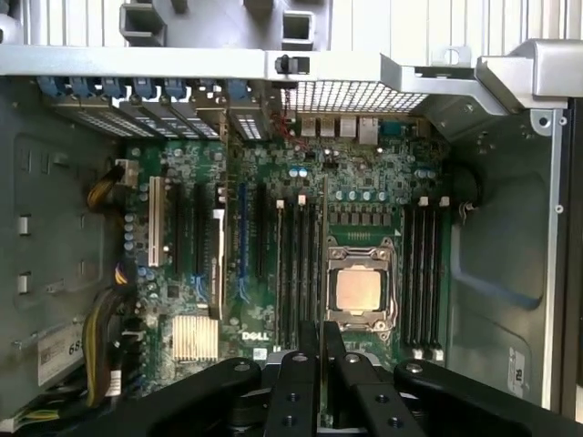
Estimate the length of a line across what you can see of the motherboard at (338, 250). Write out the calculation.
True span ≈ 30.5 cm
Edge pixels: (137, 268), (447, 241)
Span in the image = √((447 − 137)² + (268 − 241)²) = 311 px
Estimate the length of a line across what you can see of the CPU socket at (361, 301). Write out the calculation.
True span ≈ 8.2 cm
Edge pixels: (361, 248), (361, 330)
Span in the image = 330 − 248 = 82 px
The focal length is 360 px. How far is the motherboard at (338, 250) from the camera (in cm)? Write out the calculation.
Distance from the camera = focal length × true span / span in the image = 360 × 30.5 / 311 = 35.3 cm
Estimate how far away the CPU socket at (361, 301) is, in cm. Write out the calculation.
Distance from the camera = focal length × true span / span in the image = 360 × 8.2 / 82 = 36.0 cm
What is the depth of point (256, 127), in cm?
29.3
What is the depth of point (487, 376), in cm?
28.1
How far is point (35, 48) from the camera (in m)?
0.20
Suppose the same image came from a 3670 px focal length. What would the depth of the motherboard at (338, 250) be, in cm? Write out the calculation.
Distance from the camera = focal length × true span / span in the image = 3670 × 30.5 / 311 = 359.9 cm
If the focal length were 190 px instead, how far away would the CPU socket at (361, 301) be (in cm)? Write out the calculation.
Distance from the camera = focal length × true span / span in the image = 190 × 8.2 / 82 = 19.0 cm
